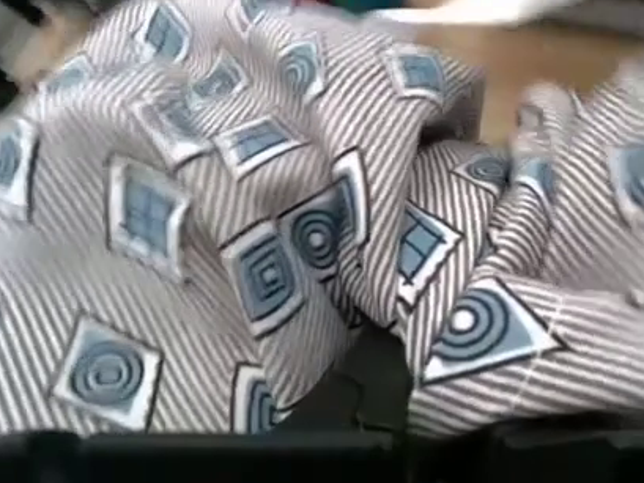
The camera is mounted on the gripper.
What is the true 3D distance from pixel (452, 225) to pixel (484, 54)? 12.9in.
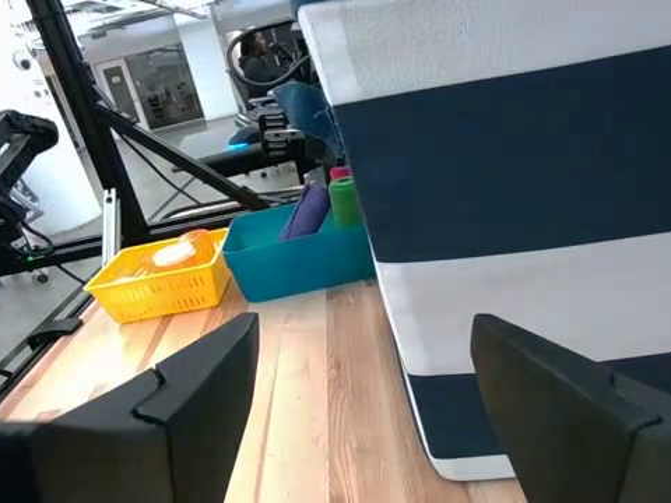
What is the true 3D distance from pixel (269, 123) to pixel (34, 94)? 115.7in.
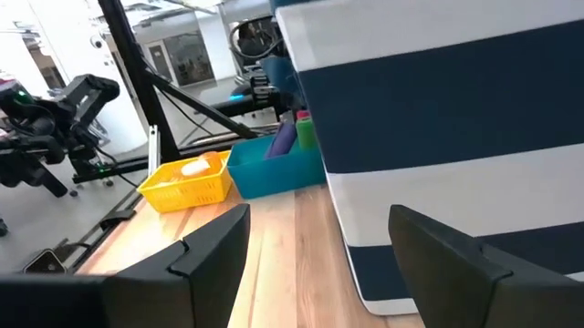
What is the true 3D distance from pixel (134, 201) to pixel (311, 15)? 23.6in.
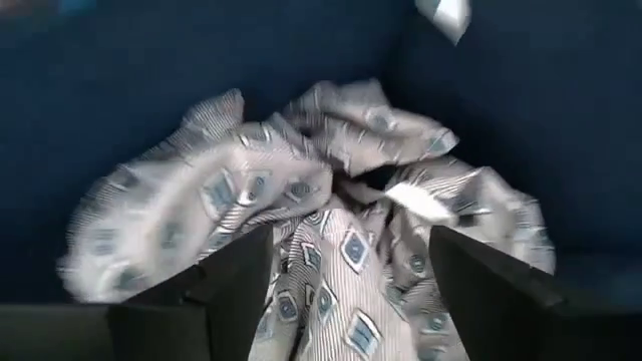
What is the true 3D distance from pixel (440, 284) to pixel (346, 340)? 2.6in.
